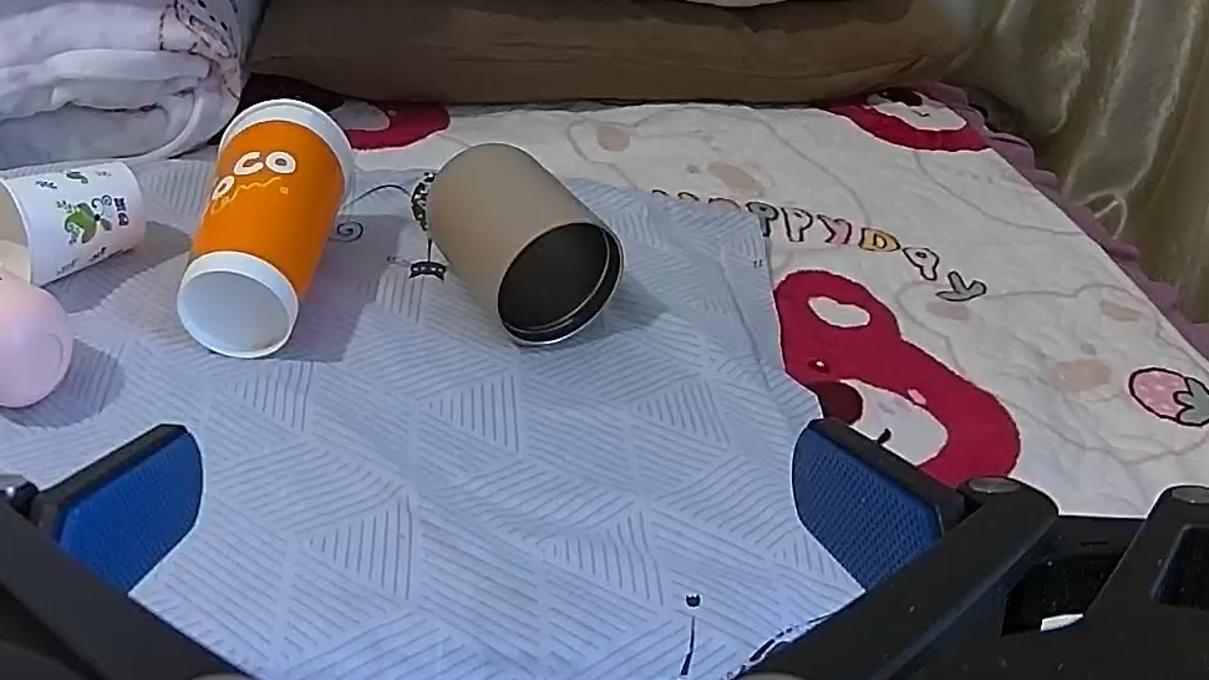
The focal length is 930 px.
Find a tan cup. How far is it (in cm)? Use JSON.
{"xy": [522, 242], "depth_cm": 45.7}
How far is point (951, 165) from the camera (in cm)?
77.5
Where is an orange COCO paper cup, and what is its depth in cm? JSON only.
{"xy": [286, 158], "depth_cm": 49.6}
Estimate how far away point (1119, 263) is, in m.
0.666
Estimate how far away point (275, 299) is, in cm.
44.2
